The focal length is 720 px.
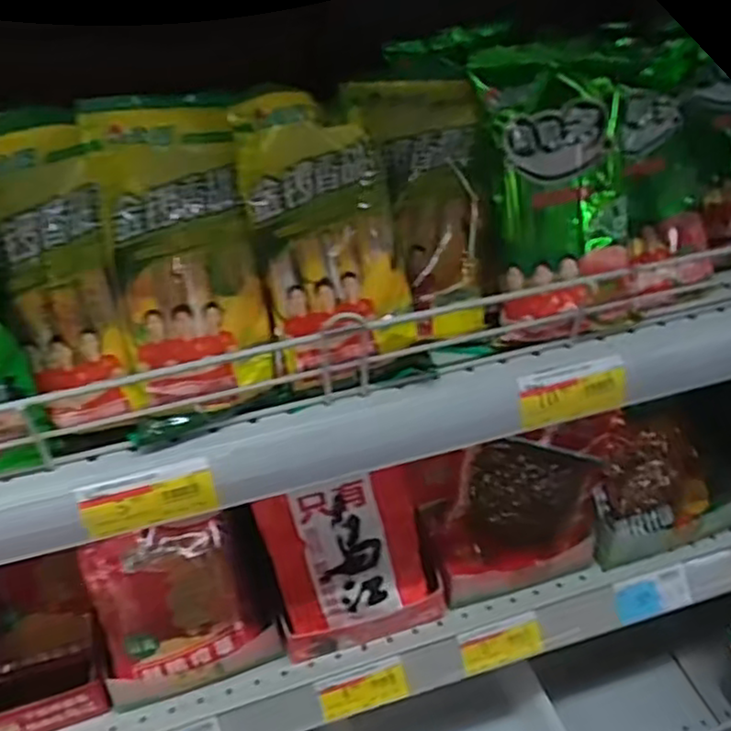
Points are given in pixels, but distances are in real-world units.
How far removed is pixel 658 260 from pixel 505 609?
363 mm

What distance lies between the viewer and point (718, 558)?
2.385ft

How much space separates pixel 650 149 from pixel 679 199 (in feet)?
0.14

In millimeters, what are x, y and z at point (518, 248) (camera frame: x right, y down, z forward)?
(104, -80, 488)

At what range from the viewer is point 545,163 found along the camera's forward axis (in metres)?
0.47

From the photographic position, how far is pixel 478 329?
1.671 feet

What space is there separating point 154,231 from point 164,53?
1.181ft

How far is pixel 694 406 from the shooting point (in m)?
0.70

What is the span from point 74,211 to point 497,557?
1.632 ft

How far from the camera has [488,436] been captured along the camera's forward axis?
0.53 m

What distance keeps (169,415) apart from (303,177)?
0.17 meters

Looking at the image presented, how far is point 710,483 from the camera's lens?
2.428 feet

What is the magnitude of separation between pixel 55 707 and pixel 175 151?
0.48m

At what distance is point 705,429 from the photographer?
722 millimetres

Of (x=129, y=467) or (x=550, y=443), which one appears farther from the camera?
(x=550, y=443)

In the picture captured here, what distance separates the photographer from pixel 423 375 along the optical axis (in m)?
0.48

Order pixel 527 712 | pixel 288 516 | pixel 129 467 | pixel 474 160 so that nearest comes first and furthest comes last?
1. pixel 129 467
2. pixel 474 160
3. pixel 288 516
4. pixel 527 712

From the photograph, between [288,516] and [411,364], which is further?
[288,516]

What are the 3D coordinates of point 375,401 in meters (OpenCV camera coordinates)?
(0.007, 0.025, 0.492)

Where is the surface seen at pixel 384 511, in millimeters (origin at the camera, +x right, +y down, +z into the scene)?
(17, 128, 632)

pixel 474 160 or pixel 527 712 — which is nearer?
pixel 474 160

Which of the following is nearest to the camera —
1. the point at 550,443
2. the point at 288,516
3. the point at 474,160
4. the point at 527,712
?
the point at 474,160

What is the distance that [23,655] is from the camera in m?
0.67
